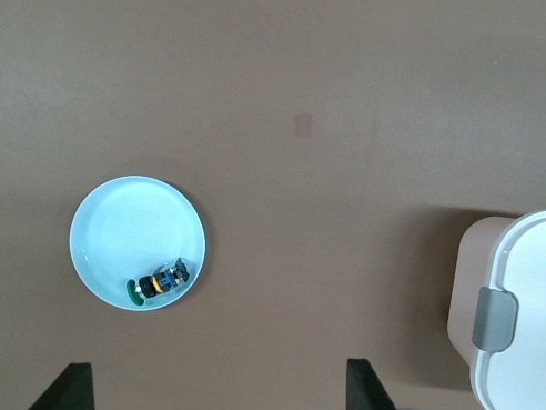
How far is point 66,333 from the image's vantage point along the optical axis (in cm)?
59.7

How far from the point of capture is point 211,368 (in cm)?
60.6

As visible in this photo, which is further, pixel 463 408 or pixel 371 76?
pixel 463 408

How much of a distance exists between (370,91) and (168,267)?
355mm

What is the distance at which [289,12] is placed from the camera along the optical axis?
55.9 cm

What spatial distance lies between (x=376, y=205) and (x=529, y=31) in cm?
29.4

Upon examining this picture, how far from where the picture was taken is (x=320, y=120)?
22.60 inches

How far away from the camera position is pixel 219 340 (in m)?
0.602

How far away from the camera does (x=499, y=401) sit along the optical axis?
456mm

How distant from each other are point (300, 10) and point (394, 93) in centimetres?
16.4

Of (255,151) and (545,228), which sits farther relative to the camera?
(255,151)

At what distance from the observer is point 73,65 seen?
559 millimetres

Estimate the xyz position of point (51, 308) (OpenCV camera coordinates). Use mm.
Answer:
(-315, 147, 592)

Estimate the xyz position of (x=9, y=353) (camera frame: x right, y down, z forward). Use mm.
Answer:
(-382, 216, 598)

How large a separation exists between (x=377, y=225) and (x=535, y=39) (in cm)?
31.1

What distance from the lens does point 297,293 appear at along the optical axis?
598mm

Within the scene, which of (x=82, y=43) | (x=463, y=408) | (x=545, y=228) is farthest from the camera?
(x=463, y=408)

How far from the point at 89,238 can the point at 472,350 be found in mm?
494

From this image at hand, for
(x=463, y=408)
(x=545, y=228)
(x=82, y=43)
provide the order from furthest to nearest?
(x=463, y=408), (x=82, y=43), (x=545, y=228)

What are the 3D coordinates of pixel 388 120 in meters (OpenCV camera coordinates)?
(0.152, -0.111, 0.576)

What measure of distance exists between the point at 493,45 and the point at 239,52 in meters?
0.329

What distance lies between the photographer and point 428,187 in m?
0.586

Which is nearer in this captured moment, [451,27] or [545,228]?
[545,228]
